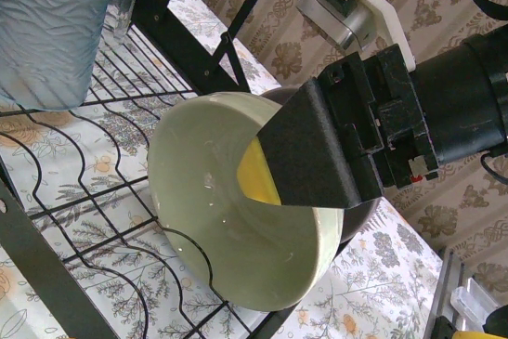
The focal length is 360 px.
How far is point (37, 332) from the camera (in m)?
0.224
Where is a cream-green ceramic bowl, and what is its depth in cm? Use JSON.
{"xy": [267, 252], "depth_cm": 28.2}
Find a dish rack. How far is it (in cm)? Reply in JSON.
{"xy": [46, 211], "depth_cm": 27.0}
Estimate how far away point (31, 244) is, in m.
0.191
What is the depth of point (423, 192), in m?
0.664
